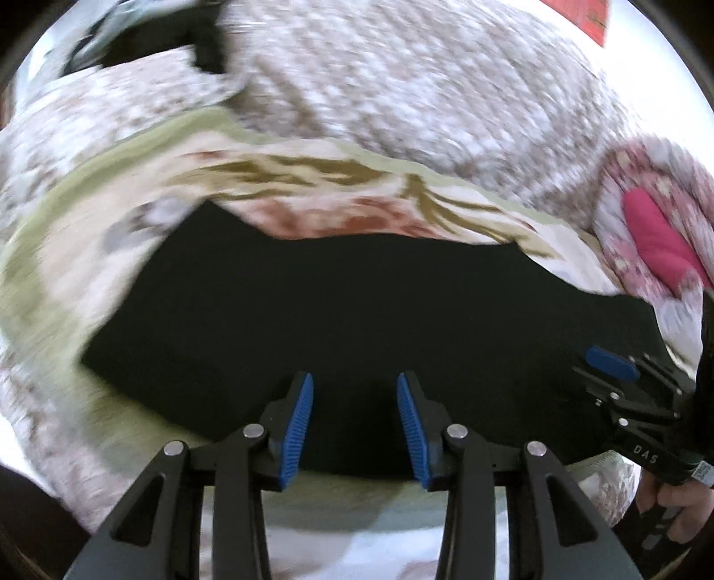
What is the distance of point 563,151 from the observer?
39.6 centimetres

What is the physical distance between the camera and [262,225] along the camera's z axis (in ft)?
0.732

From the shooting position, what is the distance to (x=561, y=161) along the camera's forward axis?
1.351ft

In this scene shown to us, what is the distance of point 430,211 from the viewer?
1.103ft

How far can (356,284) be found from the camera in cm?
18.0

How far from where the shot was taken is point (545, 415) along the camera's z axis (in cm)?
13.3

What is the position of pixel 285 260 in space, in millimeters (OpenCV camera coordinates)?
(-46, -31, 181)

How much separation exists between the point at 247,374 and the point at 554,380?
0.645 feet

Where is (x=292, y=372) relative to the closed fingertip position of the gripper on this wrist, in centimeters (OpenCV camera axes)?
(-3.0, -0.2, 0.3)

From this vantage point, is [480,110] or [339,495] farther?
[480,110]

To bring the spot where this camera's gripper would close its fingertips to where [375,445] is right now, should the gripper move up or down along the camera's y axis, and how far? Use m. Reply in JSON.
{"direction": "down", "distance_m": 0.031}

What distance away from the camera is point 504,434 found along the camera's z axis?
0.124 meters

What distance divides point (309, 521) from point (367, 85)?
0.565m

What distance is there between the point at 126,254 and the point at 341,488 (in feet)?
0.638

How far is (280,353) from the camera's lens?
13.8cm

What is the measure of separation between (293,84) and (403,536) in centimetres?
58.1

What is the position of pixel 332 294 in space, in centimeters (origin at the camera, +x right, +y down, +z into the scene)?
(-1.3, -0.8, 17.0)

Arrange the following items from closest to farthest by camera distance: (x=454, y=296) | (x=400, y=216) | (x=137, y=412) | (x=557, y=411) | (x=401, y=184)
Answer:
(x=137, y=412)
(x=557, y=411)
(x=454, y=296)
(x=400, y=216)
(x=401, y=184)

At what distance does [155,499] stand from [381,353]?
128 mm

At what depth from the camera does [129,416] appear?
0.093 metres

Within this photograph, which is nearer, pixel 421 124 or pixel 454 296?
pixel 454 296

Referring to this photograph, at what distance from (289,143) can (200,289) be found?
0.263 m

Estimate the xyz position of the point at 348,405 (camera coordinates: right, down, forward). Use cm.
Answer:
(-0.3, 4.8, 12.8)

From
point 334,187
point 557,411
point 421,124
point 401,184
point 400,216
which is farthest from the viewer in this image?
point 421,124

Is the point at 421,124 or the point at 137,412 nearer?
the point at 137,412

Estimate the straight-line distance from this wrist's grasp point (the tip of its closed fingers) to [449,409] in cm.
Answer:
5.4

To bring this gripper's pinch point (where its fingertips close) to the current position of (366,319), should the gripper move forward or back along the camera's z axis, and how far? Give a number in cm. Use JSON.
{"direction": "forward", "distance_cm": 3.2}
